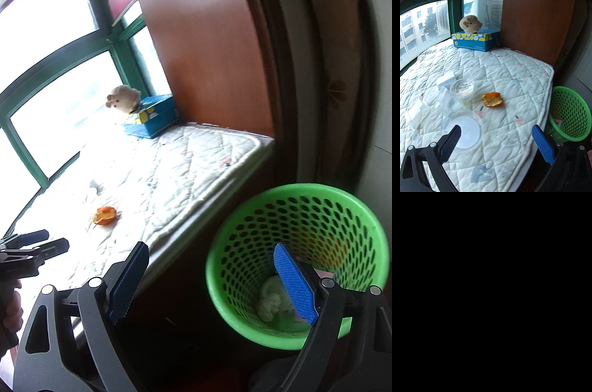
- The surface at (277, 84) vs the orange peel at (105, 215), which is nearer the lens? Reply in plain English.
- The surface at (277, 84).
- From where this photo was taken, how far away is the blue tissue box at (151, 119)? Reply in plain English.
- Depth: 473 mm.
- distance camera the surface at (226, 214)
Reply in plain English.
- About 307 mm.
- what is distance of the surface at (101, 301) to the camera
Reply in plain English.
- Maybe 65 mm.
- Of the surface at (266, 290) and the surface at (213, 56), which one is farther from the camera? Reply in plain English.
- The surface at (266, 290).
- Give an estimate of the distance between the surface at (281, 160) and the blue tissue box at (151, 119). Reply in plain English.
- The distance is about 352 mm.
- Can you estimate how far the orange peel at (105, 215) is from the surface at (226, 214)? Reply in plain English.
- approx 215 mm
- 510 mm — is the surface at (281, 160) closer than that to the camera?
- yes
